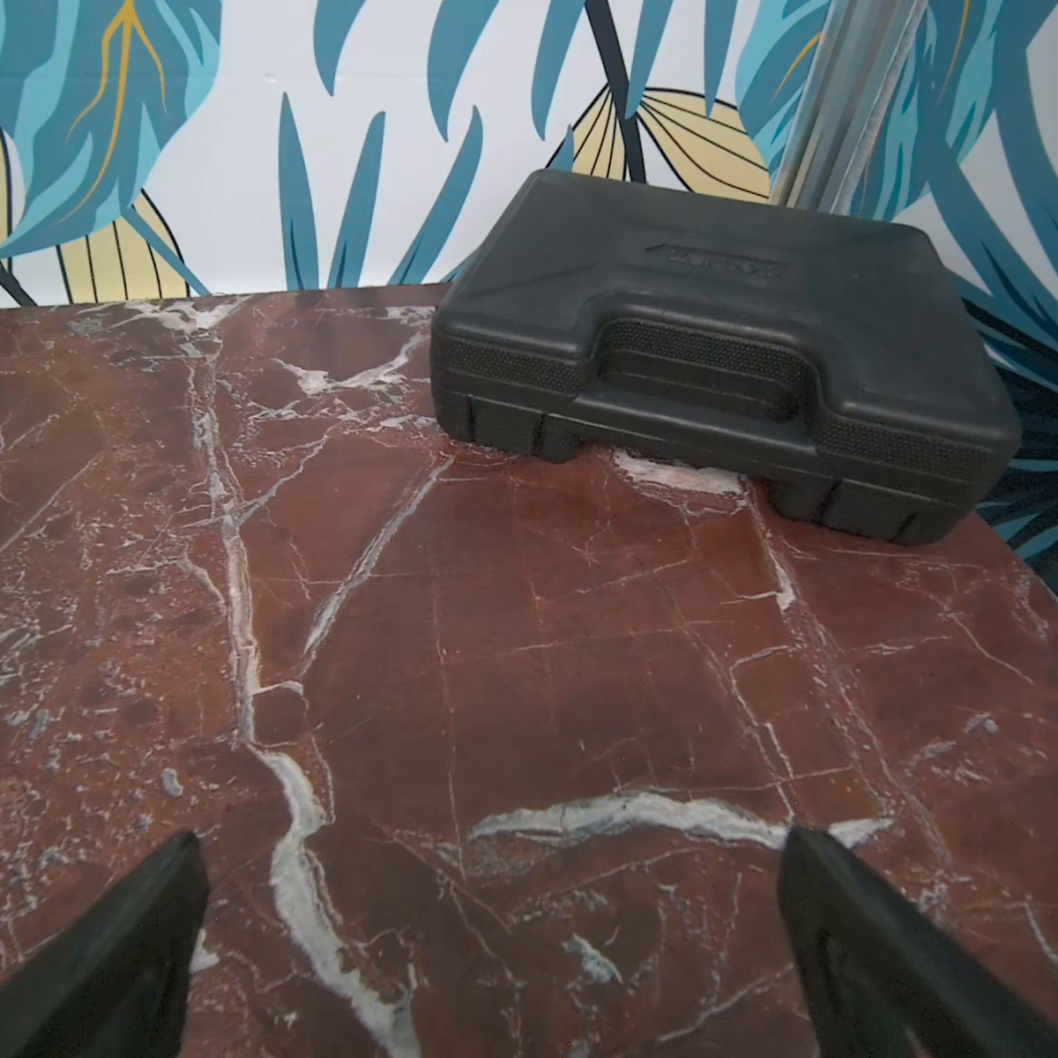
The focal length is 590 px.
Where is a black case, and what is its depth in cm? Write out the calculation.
Pixel: (714, 332)
Edges: (458, 279), (1013, 411)
Apparent size = sqrt((1013 - 458)**2 + (411 - 279)**2) = 570 px
Physical size ~ 22.5 cm
Depth = focal length * physical size / apparent size = 590 * 22.5 / 570 = 23.3 cm
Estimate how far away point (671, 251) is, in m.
0.29
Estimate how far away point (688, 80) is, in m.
0.38
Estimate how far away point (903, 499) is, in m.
0.24
